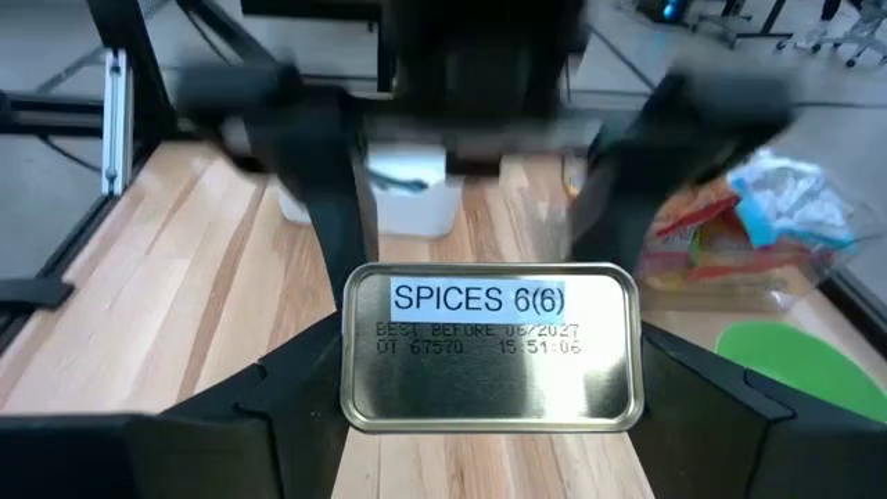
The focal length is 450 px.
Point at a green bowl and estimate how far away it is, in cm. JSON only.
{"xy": [768, 347], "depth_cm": 36.0}
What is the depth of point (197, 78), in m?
0.124
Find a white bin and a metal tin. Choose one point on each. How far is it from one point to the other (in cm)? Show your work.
White bin: at (417, 214), depth ≈ 43.6 cm
Metal tin: at (503, 354), depth ≈ 8.8 cm
Gap across the image ≈ 6.8 cm
Depth gap = 43.6 - 8.8 = 34.8 cm
Distance = sqrt(gap across the image^2 + depth gap^2) = sqrt(6.8^2 + 34.8^2) = 35.5 cm
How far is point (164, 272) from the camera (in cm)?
39.7
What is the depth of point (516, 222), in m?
0.501
